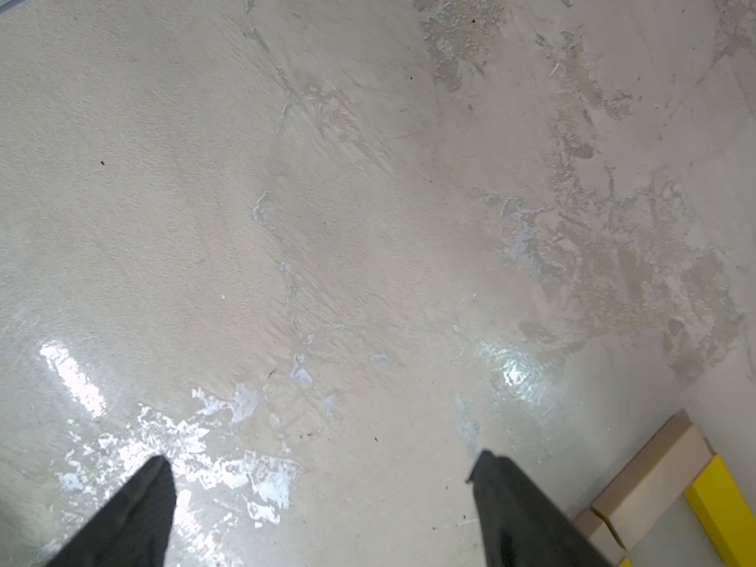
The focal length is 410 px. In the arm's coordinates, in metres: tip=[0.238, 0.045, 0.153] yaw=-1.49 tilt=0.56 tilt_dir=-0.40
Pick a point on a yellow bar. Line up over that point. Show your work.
Yellow bar: at (716, 498)
Where the gripper would land: (268, 347)
Gap right in the image: about 0.308 m
Gap up in the image: about -0.111 m
Image right, in the arm's axes = (cos(yaw), sin(yaw)) = (cos(-1.49), sin(-1.49)) = (0.081, -0.997)
Image up, in the arm's axes = (-sin(yaw), cos(yaw)) = (0.997, 0.081)
Move = gap right * image right + gap up * image up = 0.308 * (0.081, -0.997) + (-0.111) * (0.997, 0.081) = (-0.086, -0.316) m
Target = tip + move = (0.238, 0.045) + (-0.086, -0.316) = (0.152, -0.271) m
Distance to move = sqrt((-0.086)^2 + (-0.316)^2) = 0.327 m
Lined up to begin with (within 0.02 m)? 0.327 >= 0.02, so no
